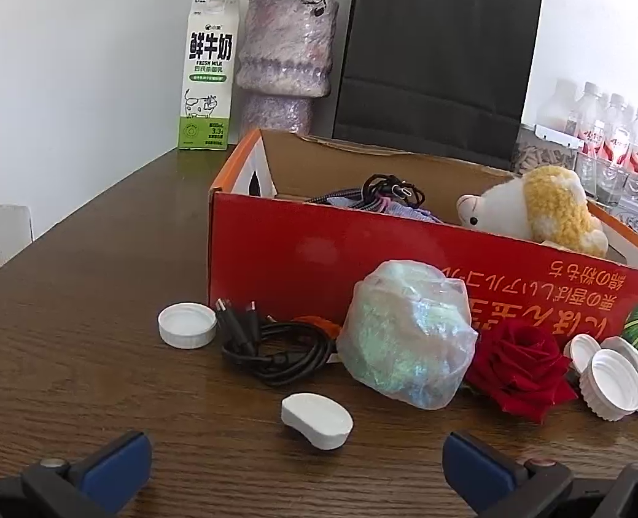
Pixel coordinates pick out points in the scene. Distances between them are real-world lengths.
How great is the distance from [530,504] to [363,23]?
60.8 cm

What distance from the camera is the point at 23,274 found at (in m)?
0.26

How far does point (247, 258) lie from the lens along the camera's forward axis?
225 millimetres

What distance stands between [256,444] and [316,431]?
0.084 feet

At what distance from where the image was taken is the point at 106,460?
101 millimetres

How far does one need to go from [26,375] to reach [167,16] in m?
0.66

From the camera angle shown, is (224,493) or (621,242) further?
(621,242)

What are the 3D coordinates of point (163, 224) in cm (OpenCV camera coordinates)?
(-12.7, -3.0, 36.1)

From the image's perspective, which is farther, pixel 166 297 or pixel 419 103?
pixel 419 103

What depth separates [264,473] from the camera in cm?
15.6

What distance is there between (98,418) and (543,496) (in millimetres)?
165

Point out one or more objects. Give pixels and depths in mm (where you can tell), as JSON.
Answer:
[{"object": "white lid", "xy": [186, 324], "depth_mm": 221}, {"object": "shiny plastic bag", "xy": [409, 341], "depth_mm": 181}, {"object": "black paper bag", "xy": [437, 59], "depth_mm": 572}, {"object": "red cardboard box", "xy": [363, 255], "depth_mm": 225}, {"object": "milk carton", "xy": [208, 74], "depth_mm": 602}, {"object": "black cable", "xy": [277, 347]}]

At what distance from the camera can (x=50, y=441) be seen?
0.15 meters

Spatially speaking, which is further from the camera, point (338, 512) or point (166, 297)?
point (166, 297)

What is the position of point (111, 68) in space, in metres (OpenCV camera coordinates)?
(-0.346, -0.338, 0.682)

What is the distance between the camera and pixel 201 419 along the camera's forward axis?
0.578ft

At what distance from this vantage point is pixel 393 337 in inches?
7.21

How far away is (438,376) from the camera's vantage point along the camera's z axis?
18.1cm
